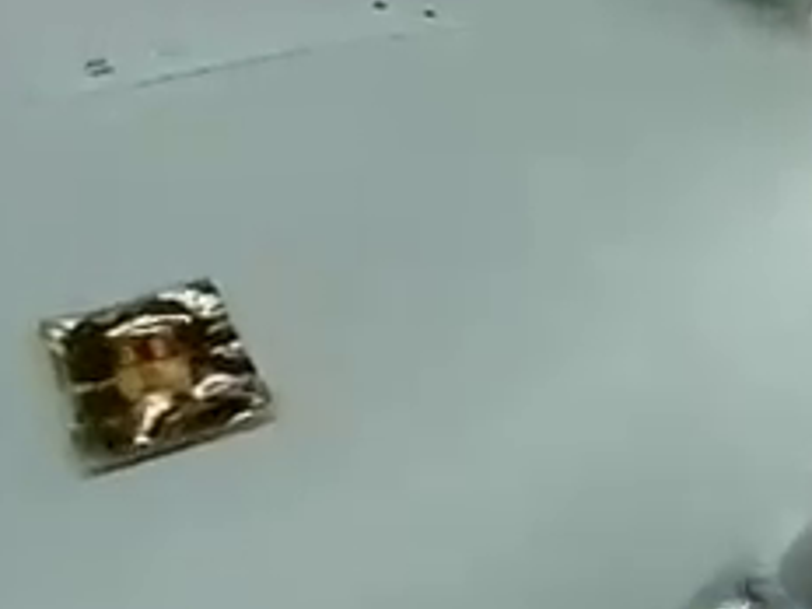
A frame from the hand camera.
1. Tell me if the small gold packet would slide into a 10 cm opening without touching the sides.
(A) Yes (B) No
A
2. the depth at the small gold packet?
(A) 23.8 cm (B) 41.9 cm (C) 73.9 cm (D) 13.5 cm
A
